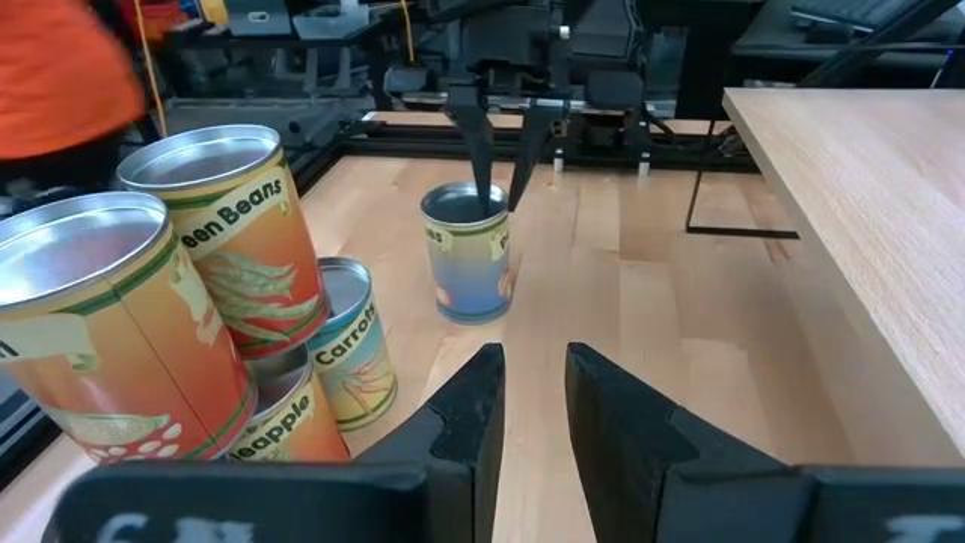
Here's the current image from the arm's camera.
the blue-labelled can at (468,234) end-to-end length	11.4 centimeters
